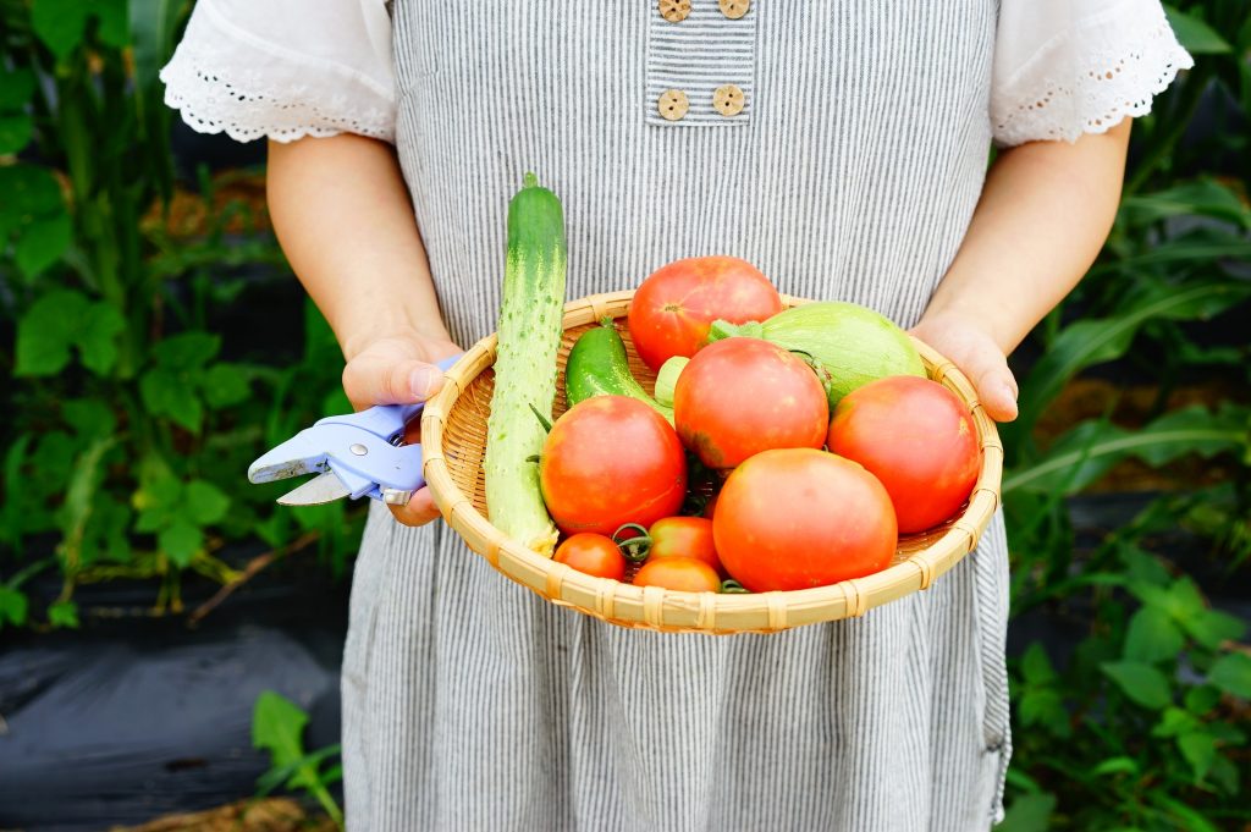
Operator: Which one's nearer, the pruning shears or the bamboo basket?
Robot: the bamboo basket
Operator: What's the actual width across the red tomato at 802,521? Roughly is fine.
Robot: ~86 mm
Operator: Tell me the width of the green cucumber at 524,368 in the real world. Roughly is fine.
Robot: ~30 mm
Operator: What is the depth value of the red tomato at 802,521? Roughly is fine.
Robot: ~743 mm
Operator: Based on this photo, what's the distance between the green cucumber at 524,368 and the pruning shears at 351,456? Roughly is fine.
Robot: ~101 mm
